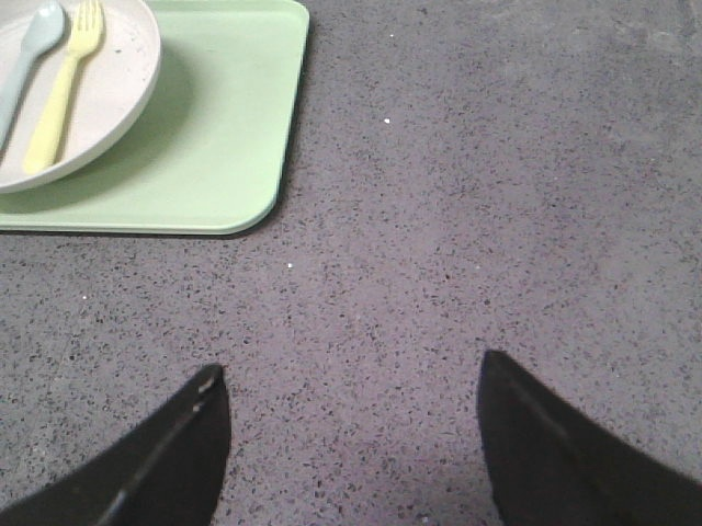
quick check: the spot at column 547, row 61 or the spot at column 539, row 260 closer to cam? The spot at column 539, row 260
Which of the two, the spot at column 33, row 390 or the spot at column 52, row 494, is further from the camera? The spot at column 33, row 390
Depth of the spot at column 588, row 146 from the viewer, in metres? 0.373 m
From the camera's point of view, is the spot at column 222, row 174 more than 0.5 m away? Write 1 for yes and 0 for no. 0
From the camera, how far is the spot at column 180, row 261, in metres? 0.333 m
distance from the spot at column 180, row 261 to the spot at column 539, row 260, in metres? 0.216 m
